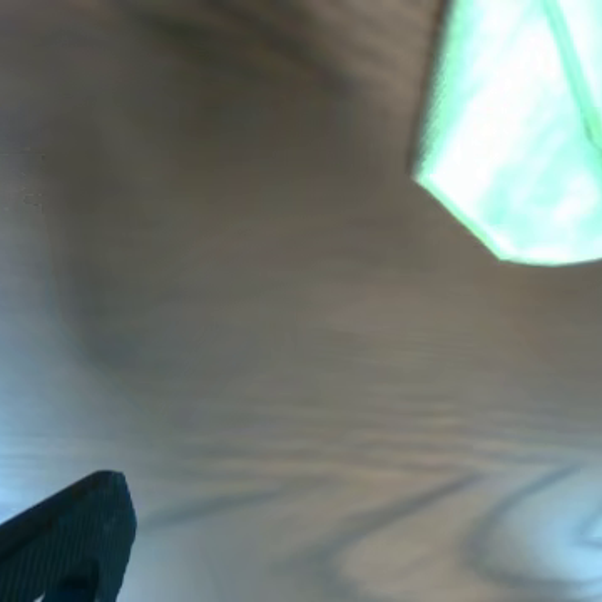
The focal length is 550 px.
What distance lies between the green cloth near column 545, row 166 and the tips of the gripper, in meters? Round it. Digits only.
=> 0.26
